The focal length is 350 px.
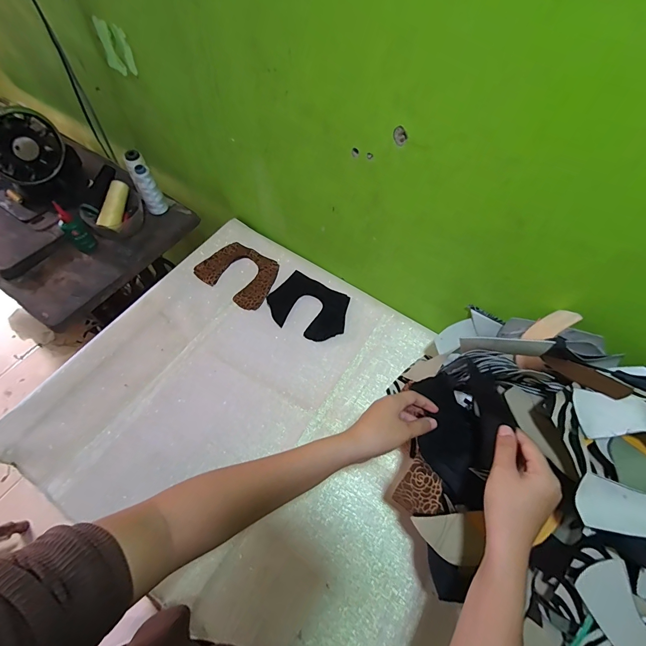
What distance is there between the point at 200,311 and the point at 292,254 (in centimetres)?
22.9

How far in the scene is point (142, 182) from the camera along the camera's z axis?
748 mm

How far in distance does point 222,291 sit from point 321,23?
47.0 centimetres

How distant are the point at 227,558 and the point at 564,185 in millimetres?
638

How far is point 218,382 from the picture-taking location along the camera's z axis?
62.3 centimetres

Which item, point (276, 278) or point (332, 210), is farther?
point (276, 278)

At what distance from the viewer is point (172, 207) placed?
82.9 centimetres

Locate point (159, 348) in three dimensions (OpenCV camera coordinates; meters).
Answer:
(-0.307, 0.048, 0.652)

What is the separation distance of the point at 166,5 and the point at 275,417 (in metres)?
0.648

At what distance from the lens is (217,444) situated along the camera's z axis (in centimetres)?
57.0

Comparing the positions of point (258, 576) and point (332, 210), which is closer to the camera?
point (258, 576)

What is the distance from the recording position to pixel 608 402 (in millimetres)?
382

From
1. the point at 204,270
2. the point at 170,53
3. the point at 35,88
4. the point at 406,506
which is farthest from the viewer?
the point at 35,88

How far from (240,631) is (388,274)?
581mm

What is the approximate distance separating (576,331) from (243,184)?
0.650 metres

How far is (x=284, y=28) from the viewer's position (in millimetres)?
433

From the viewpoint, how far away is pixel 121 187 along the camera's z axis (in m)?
0.763

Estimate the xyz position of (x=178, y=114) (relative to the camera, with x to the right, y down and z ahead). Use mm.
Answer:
(-285, -412, 684)

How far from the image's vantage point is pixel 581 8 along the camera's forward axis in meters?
0.279

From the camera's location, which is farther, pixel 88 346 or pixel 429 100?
pixel 88 346

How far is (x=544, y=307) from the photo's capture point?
49.7 cm

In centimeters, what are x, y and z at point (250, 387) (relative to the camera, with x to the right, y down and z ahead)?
(-12.9, 11.6, 62.2)

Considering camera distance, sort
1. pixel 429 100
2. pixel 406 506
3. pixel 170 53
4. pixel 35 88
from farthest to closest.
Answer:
pixel 35 88
pixel 170 53
pixel 406 506
pixel 429 100
